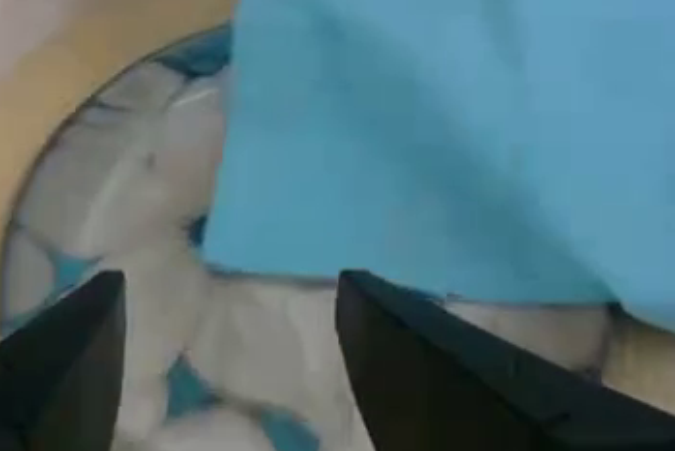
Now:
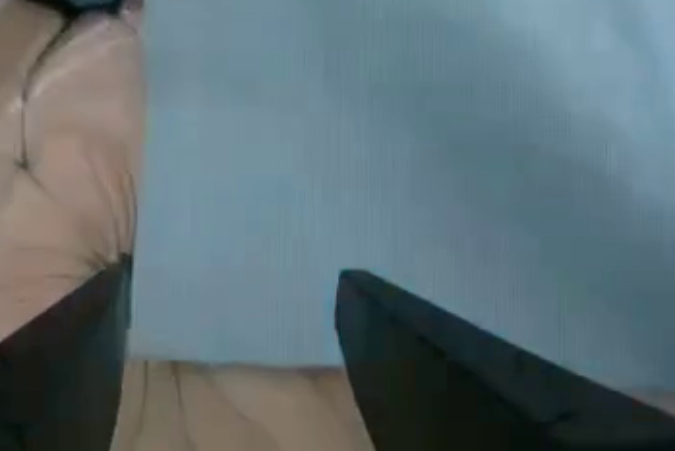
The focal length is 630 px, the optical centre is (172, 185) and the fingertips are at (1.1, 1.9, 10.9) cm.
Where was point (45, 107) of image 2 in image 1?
[168, 128]
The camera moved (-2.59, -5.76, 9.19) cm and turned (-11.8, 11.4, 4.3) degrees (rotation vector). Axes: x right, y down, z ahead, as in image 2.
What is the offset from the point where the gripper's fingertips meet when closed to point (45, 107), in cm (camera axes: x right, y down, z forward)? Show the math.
In image 1: (168, 128)
Lens distortion: small
With the camera's turn undone = (168, 128) rotated by (11.8, -11.4, -4.3) degrees = (28, -5)
Parallax in y = -5 - 107 = -112 px
Pixels from centre = -5 - 185 = -190 px
Depth = (focal length * move down - pixels from centre * move ahead) / parallax = (630 * (-5.76) - (-190) * 9.19) / (-112) = (-3628.8 - (-1746.1)) / (-112) = -1882.7 / (-112) = 16.8 cm
Right of the camera = (x - centre x) * depth / focal length = (45 - 172) * 16.8 / 630 = -3.4 cm
Down from the camera = (y - centre y) * depth / focal length = (107 - 185) * 16.8 / 630 = -2.1 cm
Offset = (right, down, depth) - fingertips = (-3.4, -2.1, 16.8) - (1.1, 1.9, 10.9) = (-4.5, -4.0, 5.9) cm
Between the fingers? no
